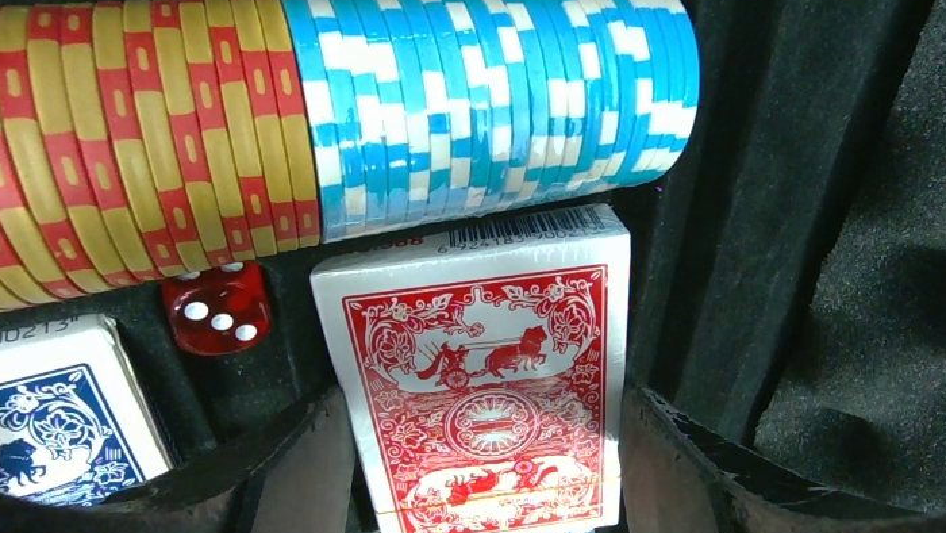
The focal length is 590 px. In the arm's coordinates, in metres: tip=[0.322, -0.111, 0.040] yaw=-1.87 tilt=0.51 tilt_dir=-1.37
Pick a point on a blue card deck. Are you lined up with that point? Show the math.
Blue card deck: at (49, 411)
Spot straight below the gripper: (490, 394)
Gap right in the picture ~ -0.086 m
Gap up in the picture ~ 0.027 m (measured parallel to the ground, though from here the point appears below the landing spot)
Picture right, in the arm's axes = (cos(yaw), sin(yaw)) = (cos(-1.87), sin(-1.87)) = (-0.295, -0.956)
Picture up, in the arm's axes = (-sin(yaw), cos(yaw)) = (0.956, -0.295)
Move = gap right * picture right + gap up * picture up = -0.086 * (-0.295, -0.956) + 0.027 * (0.956, -0.295) = (0.051, 0.074) m
New position = tip + move = (0.322, -0.111) + (0.051, 0.074) = (0.373, -0.037) m
Length of the move = sqrt(0.051**2 + 0.074**2) = 0.090 m
Lined up (within 0.02 m)? 0.090 >= 0.02, so no
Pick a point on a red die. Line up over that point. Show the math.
Red die: at (218, 307)
Spot straight below the gripper: (490, 394)
Gap right in the picture ~ -0.054 m
Gap up in the picture ~ 0.039 m
Picture right, in the arm's axes = (cos(yaw), sin(yaw)) = (cos(-1.87), sin(-1.87)) = (-0.295, -0.956)
Picture up, in the arm's axes = (-sin(yaw), cos(yaw)) = (0.956, -0.295)
Move = gap right * picture right + gap up * picture up = -0.054 * (-0.295, -0.956) + 0.039 * (0.956, -0.295) = (0.053, 0.040) m
New position = tip + move = (0.322, -0.111) + (0.053, 0.040) = (0.375, -0.071) m
Length of the move = sqrt(0.053**2 + 0.040**2) = 0.066 m
Lined up before the move (within 0.02 m)? 0.066 >= 0.02, so no
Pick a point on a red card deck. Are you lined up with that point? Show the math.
Red card deck: at (481, 364)
Spot straight below the gripper: (490, 394)
Gap right in the picture ~ -0.007 m
Gap up in the picture ~ 0.019 m
Picture right, in the arm's axes = (cos(yaw), sin(yaw)) = (cos(-1.87), sin(-1.87)) = (-0.295, -0.956)
Picture up, in the arm's axes = (-sin(yaw), cos(yaw)) = (0.956, -0.295)
Move = gap right * picture right + gap up * picture up = -0.007 * (-0.295, -0.956) + 0.019 * (0.956, -0.295) = (0.020, 0.001) m
New position = tip + move = (0.322, -0.111) + (0.020, 0.001) = (0.342, -0.110) m
Length of the move = sqrt(0.020**2 + 0.001**2) = 0.02002 m
Lined up (within 0.02 m)? 0.02002 >= 0.02, so no
